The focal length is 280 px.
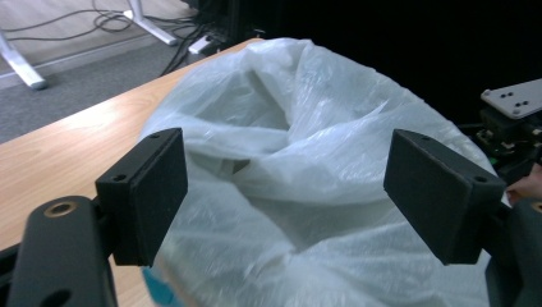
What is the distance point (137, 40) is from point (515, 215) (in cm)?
202.2

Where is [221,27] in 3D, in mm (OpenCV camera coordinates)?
(-311, -816, 1795)

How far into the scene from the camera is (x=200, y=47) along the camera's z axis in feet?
5.633

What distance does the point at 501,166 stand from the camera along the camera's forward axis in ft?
1.017

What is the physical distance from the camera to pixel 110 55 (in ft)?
5.199

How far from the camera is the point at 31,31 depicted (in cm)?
160.3

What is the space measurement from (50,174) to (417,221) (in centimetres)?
41.1

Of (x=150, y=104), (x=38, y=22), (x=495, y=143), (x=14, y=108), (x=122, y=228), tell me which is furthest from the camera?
(x=38, y=22)

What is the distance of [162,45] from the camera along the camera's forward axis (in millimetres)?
1740

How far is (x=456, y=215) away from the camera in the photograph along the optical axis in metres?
0.074

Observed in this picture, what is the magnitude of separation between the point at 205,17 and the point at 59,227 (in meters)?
2.030

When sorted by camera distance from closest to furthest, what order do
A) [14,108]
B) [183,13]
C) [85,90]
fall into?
1. [14,108]
2. [85,90]
3. [183,13]

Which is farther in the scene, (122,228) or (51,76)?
(51,76)

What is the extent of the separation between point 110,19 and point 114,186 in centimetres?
222.6

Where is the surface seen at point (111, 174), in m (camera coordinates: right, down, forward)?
(-0.041, 0.006, 0.072)

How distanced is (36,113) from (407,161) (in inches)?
61.83

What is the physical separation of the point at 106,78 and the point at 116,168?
5.397 ft

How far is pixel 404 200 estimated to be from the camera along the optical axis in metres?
0.097

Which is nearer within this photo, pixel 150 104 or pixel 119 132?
pixel 119 132

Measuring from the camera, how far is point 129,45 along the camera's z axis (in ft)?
5.503

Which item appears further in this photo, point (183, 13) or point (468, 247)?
point (183, 13)

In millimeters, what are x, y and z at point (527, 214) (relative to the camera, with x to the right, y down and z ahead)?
(59, 14, 63)

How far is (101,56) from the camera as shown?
1.563 metres
